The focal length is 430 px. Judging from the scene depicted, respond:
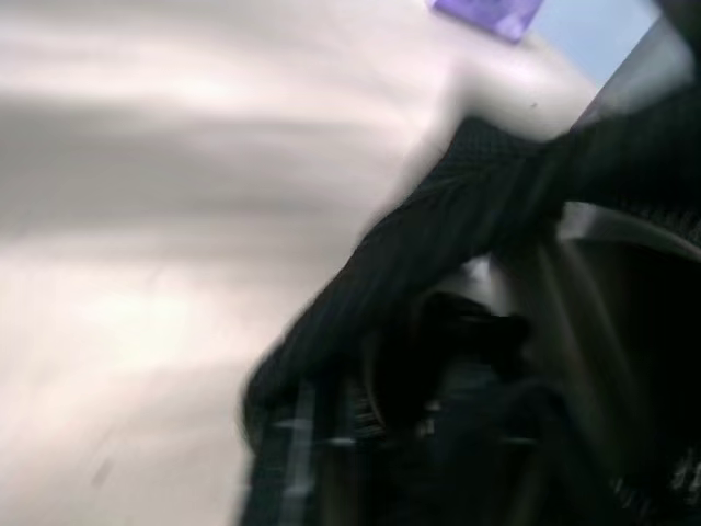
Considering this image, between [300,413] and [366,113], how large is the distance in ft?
0.77

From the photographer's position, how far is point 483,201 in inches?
2.43

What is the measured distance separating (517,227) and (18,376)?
0.12m

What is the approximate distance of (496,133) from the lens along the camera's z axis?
0.07 meters

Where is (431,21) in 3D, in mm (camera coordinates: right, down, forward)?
(91, -270, 466)

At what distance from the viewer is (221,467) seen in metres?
0.11

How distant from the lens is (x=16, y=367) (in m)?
0.11

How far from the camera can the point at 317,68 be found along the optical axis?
28.6 cm

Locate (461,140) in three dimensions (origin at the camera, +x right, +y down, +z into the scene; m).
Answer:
(0.019, -0.021, 0.072)

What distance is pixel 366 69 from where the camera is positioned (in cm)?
31.5

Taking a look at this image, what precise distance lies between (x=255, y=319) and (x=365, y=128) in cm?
15.3

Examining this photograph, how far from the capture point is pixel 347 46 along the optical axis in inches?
13.14

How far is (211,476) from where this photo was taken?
0.11 m

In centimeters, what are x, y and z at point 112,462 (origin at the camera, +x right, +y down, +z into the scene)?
(-5.8, 4.8, 10.3)

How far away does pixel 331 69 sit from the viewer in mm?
292

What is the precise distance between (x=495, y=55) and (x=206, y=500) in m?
0.50
